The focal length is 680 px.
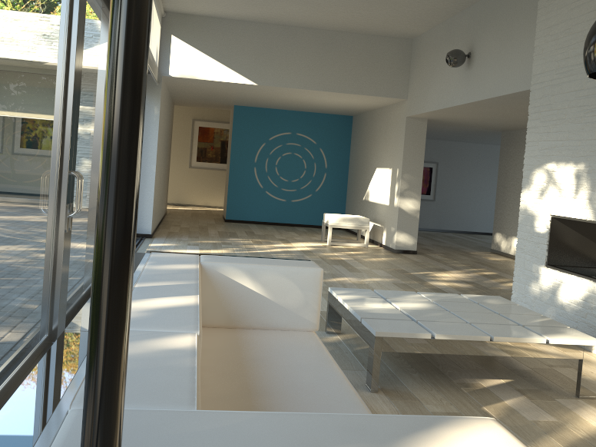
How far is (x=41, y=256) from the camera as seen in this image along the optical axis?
3.14 metres

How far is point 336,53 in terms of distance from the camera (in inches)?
370

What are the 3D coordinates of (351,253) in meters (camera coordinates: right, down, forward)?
(0.73, 0.41, 9.28)

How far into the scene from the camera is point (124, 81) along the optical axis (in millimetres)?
412

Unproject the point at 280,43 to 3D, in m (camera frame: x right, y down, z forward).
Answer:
(-0.24, -2.48, 9.27)

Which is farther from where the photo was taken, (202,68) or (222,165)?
(222,165)

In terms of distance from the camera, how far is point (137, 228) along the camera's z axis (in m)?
9.22

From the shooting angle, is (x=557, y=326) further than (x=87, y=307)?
Yes

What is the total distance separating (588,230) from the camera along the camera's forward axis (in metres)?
5.31

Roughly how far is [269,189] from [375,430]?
11808mm

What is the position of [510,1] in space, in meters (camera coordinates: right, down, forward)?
(2.06, -2.15, 6.51)

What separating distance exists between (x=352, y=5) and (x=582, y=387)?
558cm

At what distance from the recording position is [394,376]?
371cm

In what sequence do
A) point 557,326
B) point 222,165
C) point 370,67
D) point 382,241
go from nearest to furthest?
point 557,326
point 370,67
point 382,241
point 222,165

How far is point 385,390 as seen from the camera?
3462 millimetres

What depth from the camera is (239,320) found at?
116 inches

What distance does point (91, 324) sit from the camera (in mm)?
428

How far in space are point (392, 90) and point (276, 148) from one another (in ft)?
12.2

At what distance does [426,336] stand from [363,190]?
8.47 metres

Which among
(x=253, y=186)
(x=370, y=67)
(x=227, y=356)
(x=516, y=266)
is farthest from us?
(x=253, y=186)

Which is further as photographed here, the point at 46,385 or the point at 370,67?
the point at 370,67

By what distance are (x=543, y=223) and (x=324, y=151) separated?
7874 mm

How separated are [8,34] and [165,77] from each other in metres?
7.13
